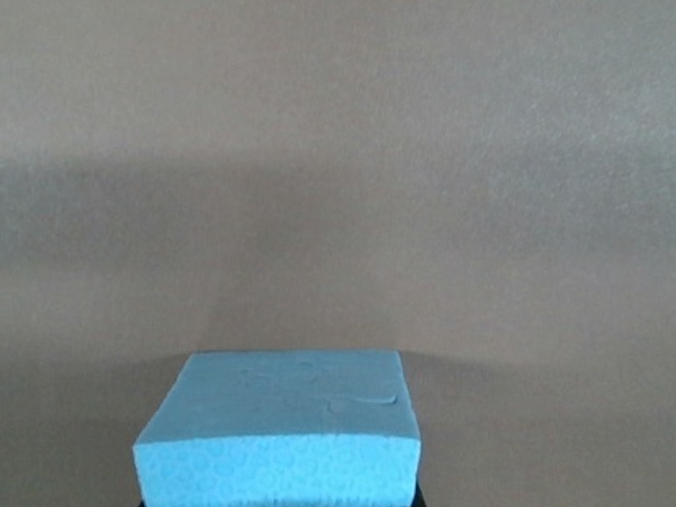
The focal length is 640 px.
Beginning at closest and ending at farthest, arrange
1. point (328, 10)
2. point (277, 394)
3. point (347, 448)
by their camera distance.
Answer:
point (347, 448)
point (277, 394)
point (328, 10)

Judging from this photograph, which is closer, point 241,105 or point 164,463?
point 164,463

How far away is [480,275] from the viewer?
7.12 inches

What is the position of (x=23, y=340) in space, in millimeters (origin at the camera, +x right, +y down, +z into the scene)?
(-93, 26, 184)

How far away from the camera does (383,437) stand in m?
0.124

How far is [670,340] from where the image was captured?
0.599 ft

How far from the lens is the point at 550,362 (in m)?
0.184

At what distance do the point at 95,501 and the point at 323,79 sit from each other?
5.63 inches

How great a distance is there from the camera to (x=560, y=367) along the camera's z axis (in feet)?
0.603

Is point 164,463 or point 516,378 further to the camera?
point 516,378

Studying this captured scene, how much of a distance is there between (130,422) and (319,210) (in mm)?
85

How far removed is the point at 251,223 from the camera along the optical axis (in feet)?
0.588

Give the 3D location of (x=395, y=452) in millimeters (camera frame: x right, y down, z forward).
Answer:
(11, 40, 125)

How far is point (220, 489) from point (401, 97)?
11.1cm

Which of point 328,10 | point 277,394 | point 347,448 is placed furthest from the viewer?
point 328,10

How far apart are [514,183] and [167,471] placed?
0.117m

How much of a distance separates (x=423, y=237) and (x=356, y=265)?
0.067ft

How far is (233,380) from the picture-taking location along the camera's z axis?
0.516 ft

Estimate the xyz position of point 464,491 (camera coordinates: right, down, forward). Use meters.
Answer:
(0.038, 0.072, 0.189)

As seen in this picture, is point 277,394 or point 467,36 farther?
point 467,36

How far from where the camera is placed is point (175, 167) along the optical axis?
0.177 m

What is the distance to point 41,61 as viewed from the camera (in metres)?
0.174

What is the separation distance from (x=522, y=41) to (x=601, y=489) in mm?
132
